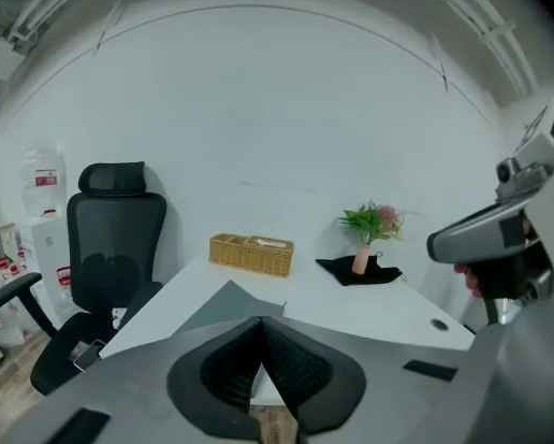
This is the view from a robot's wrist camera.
What's the distance to the spot at pixel x=169, y=162 from the camera position? 61 cm.
What's the distance to the vase located at x=361, y=259 from the camera position? 64 cm.
What's the distance to the spot at pixel x=238, y=118 from the camera position? 62 cm.
What's the distance to the spot at pixel x=383, y=238 from the camera position? 63 cm.
What's the distance to the spot at pixel x=189, y=160 from the camera position? 62 cm.
